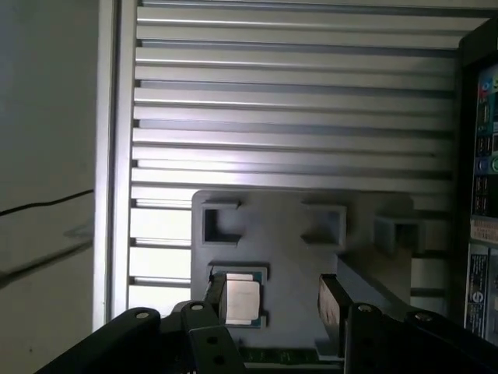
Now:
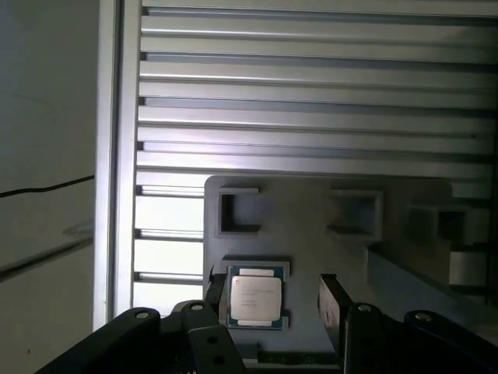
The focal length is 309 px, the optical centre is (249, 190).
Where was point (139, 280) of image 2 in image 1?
[134, 283]
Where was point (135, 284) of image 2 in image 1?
[130, 287]
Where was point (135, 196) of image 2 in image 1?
[130, 208]
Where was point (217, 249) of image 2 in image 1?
[203, 256]
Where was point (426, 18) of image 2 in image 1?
[390, 50]
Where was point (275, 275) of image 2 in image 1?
[253, 279]
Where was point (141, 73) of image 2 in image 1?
[135, 98]
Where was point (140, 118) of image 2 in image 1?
[134, 139]
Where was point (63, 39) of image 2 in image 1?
[64, 47]
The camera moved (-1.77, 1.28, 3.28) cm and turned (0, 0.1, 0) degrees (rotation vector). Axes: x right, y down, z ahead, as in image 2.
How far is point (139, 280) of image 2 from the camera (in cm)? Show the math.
Same point in image 1: (134, 283)
Lens distortion: small
With the camera's turn undone = (134, 283) rotated by (0, -0.1, 0) degrees = (133, 283)
Shift in x = 133 - 139 = -6 px, too small to triangulate
Estimated depth ≈ 28.1 cm
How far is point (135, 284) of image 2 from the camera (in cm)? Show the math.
Same point in image 1: (130, 287)
Lens distortion: small
With the camera's turn undone = (130, 287) rotated by (0, -0.1, 0) degrees = (129, 287)
Shift in x = 129 - 135 = -6 px, too small to triangulate
Estimated depth ≈ 28.0 cm
